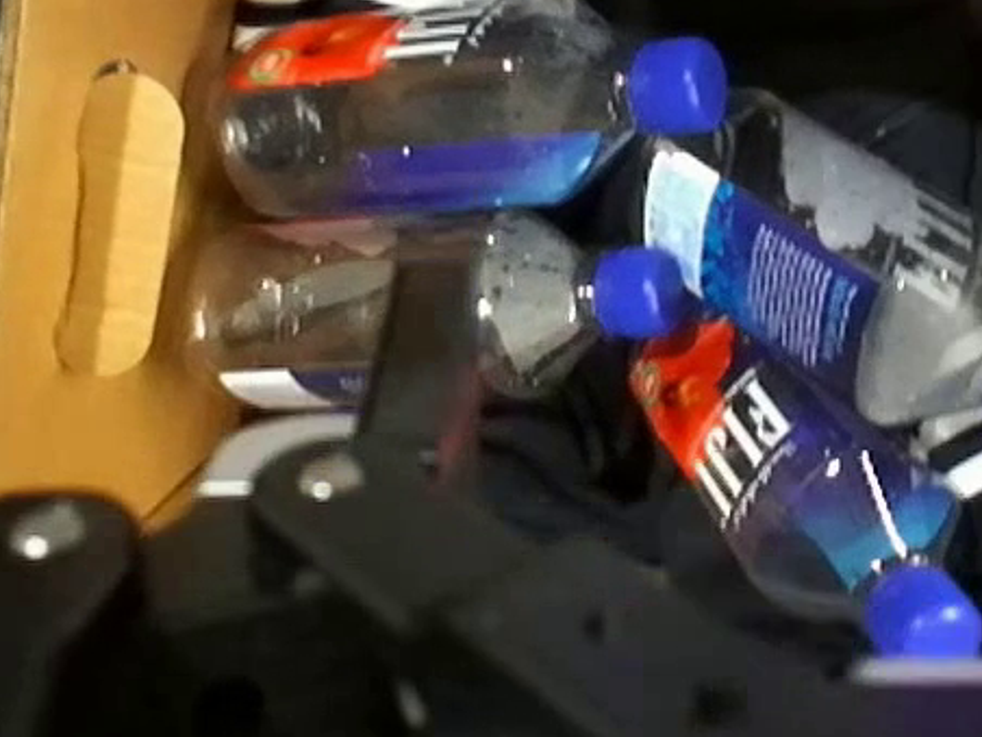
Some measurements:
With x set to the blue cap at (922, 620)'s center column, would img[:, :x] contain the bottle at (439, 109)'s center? yes
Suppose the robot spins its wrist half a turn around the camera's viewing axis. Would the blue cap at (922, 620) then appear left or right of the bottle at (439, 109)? left
